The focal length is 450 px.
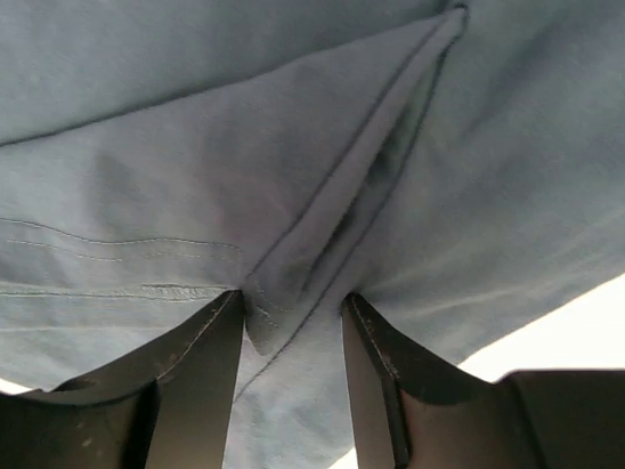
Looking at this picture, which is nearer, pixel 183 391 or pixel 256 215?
pixel 183 391

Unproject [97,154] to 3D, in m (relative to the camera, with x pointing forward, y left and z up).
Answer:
(0.125, 0.060, 0.022)

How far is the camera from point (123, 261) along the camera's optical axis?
0.144m

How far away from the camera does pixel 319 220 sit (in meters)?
0.126

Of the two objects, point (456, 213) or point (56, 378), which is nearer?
point (456, 213)

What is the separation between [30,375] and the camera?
186 millimetres

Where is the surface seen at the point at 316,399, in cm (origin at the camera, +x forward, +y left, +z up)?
(17.0, -0.2, -6.4)

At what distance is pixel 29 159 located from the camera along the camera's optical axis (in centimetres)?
13.0

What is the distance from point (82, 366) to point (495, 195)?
0.172 metres

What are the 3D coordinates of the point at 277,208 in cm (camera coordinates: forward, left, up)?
(12.8, 1.0, 0.7)

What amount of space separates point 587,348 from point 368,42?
146 millimetres

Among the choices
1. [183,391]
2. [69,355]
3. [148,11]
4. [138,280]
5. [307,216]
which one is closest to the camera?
[183,391]

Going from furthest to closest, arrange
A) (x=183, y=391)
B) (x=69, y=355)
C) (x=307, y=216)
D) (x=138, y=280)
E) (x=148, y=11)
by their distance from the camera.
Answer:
(x=69, y=355), (x=138, y=280), (x=307, y=216), (x=148, y=11), (x=183, y=391)

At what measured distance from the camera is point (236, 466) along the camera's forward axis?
0.201m

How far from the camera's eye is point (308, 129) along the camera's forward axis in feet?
0.377

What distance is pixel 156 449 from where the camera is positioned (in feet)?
0.222

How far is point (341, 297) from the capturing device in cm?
14.0

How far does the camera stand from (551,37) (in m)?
0.101

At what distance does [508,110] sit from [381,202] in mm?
38

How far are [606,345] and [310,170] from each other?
0.137 metres

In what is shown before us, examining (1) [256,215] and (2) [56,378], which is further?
(2) [56,378]

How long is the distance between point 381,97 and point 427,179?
2.5 centimetres
